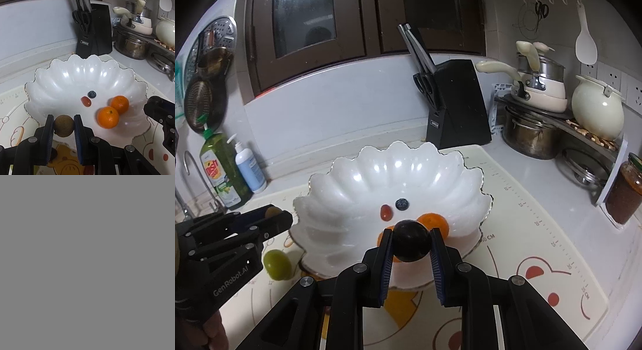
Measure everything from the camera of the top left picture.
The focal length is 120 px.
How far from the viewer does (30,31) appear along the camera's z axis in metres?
0.34

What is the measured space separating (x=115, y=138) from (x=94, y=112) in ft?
0.28

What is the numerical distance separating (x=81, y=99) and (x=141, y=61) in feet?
1.44

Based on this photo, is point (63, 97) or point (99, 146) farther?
point (63, 97)

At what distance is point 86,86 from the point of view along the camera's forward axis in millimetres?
338

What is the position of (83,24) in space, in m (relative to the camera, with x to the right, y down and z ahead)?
(-0.006, -0.236, 0.387)

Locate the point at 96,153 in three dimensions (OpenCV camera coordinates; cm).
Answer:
(0.8, 4.3, 6.7)

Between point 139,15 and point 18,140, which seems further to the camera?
point 139,15

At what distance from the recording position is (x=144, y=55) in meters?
0.55

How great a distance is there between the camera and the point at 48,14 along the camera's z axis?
343 millimetres

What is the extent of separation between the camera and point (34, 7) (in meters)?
0.29

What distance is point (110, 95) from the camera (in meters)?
0.32

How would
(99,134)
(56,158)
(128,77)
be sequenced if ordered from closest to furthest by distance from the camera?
(56,158), (99,134), (128,77)

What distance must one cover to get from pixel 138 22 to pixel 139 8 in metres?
0.09

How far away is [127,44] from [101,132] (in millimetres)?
447

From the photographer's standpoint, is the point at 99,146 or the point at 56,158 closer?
the point at 99,146

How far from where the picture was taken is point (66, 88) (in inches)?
12.53

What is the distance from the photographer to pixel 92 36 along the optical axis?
0.41 meters

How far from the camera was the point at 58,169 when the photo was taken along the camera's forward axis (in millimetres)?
169

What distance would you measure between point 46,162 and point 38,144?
0.01m

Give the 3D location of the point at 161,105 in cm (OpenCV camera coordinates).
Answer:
(11.5, 2.5, 14.9)

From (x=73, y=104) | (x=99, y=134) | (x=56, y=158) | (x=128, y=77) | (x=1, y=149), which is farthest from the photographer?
(x=128, y=77)

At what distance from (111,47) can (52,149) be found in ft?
1.61
